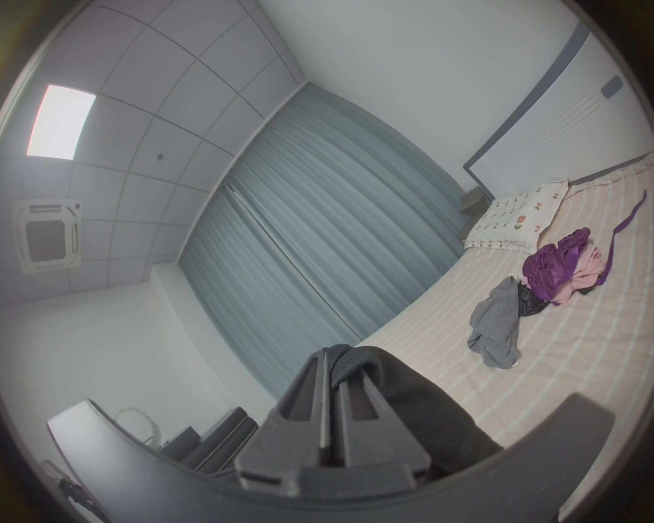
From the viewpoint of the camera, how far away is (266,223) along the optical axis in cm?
186.5

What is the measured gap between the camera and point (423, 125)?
106.1 cm

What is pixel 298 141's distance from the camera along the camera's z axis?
5.578 feet

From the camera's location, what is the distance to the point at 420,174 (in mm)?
1404

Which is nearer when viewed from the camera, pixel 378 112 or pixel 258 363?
pixel 378 112

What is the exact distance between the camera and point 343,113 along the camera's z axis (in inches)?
60.66

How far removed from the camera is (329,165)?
5.347ft

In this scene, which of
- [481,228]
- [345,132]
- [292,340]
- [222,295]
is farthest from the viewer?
[222,295]

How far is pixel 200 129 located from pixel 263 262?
160.4 cm

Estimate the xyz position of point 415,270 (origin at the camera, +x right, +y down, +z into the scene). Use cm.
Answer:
(79.9, 8.0, 147.8)

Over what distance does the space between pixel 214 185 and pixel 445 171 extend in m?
2.695

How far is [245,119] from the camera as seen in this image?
5.165 feet

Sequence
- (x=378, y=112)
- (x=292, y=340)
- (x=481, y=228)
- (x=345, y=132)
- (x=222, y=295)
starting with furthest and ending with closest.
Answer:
(x=222, y=295)
(x=292, y=340)
(x=345, y=132)
(x=378, y=112)
(x=481, y=228)

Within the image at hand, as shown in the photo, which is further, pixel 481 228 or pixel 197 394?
pixel 197 394

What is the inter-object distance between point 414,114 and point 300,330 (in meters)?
2.278

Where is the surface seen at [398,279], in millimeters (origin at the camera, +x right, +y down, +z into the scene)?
(654, 162, 1527)

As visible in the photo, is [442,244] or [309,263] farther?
[309,263]

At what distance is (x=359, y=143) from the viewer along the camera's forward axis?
1.529 metres

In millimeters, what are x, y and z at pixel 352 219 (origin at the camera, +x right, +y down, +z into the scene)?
(244, -396, 1604)

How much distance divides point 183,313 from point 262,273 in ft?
4.618

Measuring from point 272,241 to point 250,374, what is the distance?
1885mm

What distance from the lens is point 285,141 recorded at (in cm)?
174.3

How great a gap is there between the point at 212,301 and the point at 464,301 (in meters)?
2.752
